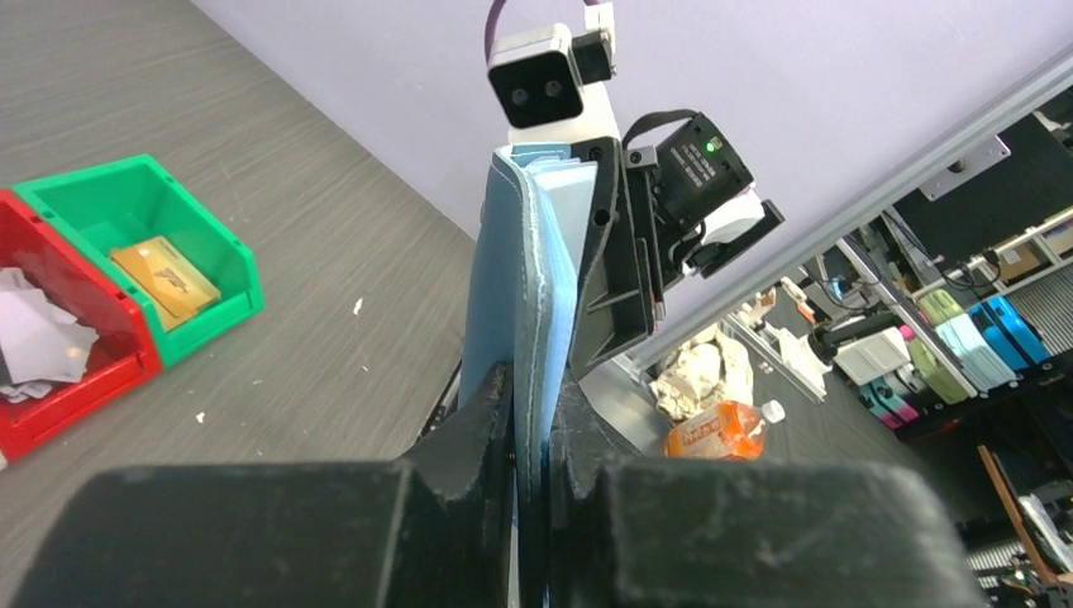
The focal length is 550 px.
The real-world width of the dark blue cover at pixel (1011, 336) is close to 0.3 meters.
Ranking the green bin at pixel (117, 203) and the dark blue cover at pixel (1011, 336) by depth, the farther comes out as the dark blue cover.
The Euclidean distance from the dark blue cover at pixel (1011, 336) to the green bin at pixel (117, 203) measures 5.0 meters.
